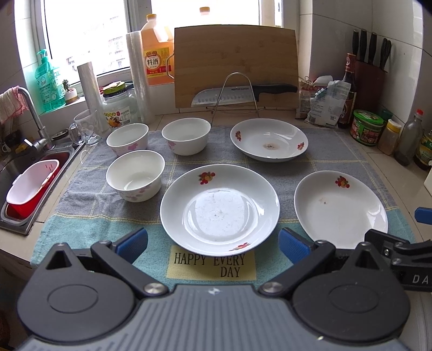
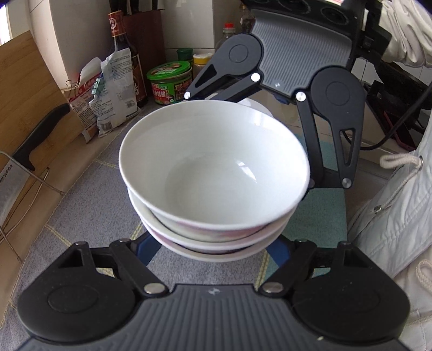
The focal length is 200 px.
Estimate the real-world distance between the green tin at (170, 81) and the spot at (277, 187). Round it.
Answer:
0.36 metres
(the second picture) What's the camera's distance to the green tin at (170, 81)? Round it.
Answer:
0.38 metres
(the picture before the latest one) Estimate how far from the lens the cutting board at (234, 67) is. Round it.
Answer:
0.48 metres
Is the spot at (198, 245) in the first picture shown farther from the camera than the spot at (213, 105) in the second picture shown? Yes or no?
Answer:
Yes
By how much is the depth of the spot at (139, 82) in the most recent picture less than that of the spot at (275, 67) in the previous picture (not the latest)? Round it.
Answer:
0.09 metres
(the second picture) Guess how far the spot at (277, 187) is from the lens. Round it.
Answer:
0.12 metres
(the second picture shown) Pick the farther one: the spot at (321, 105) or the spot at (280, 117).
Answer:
The spot at (280, 117)
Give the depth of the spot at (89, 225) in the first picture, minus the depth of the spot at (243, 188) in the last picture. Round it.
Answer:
0.17 metres
